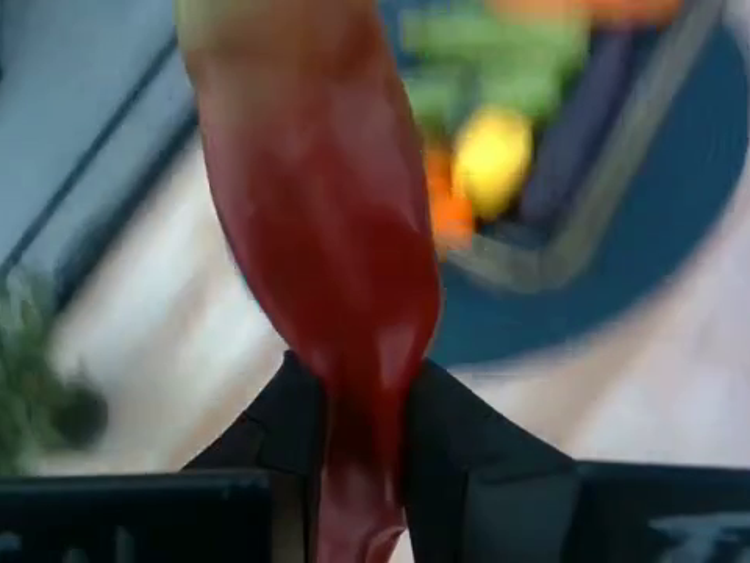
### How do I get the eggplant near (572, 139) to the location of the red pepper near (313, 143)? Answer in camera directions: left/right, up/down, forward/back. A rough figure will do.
left: 17 centimetres, down: 7 centimetres, back: 23 centimetres

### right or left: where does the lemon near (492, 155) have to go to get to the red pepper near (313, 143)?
left

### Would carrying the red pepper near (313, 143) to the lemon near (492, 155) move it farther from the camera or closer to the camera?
farther

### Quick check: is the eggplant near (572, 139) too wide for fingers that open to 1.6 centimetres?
yep

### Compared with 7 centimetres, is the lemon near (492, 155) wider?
nope

